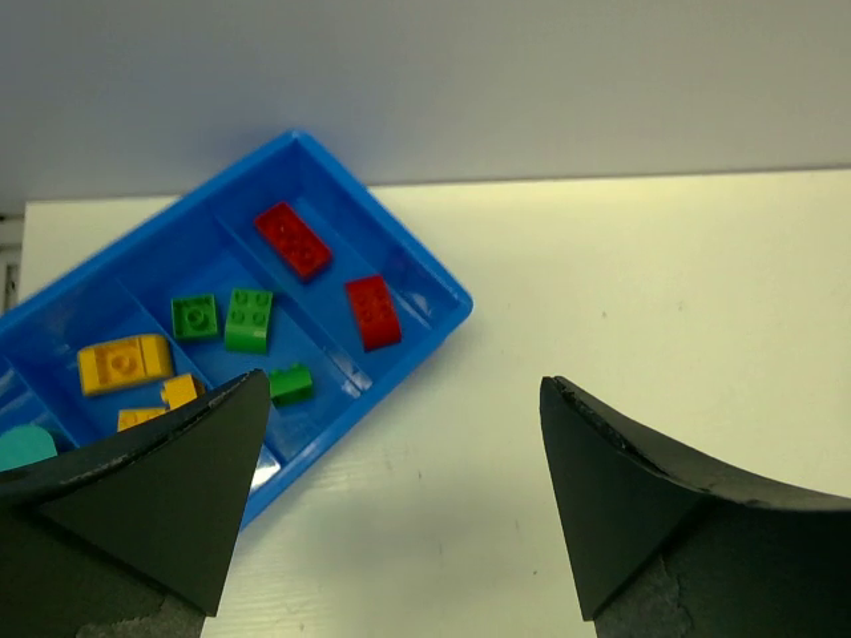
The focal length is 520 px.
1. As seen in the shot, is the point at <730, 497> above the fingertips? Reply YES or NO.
NO.
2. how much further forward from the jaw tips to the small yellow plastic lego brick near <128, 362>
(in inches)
It's 5.3 in.
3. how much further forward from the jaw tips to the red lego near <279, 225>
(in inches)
It's 10.1 in.
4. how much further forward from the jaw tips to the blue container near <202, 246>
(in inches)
It's 8.8 in.
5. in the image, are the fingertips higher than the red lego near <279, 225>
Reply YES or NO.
NO.
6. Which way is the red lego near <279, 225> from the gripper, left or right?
I'd say left.
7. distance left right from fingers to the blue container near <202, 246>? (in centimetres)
About 17.2 cm left, I think.
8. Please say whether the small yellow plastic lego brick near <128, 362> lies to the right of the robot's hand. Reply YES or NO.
NO
